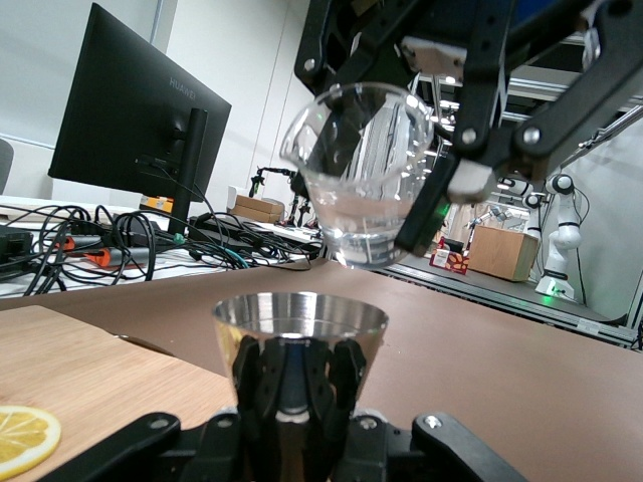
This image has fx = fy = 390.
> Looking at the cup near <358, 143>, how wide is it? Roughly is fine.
Width-wise, the cup near <358, 143> comes in at 6 centimetres.
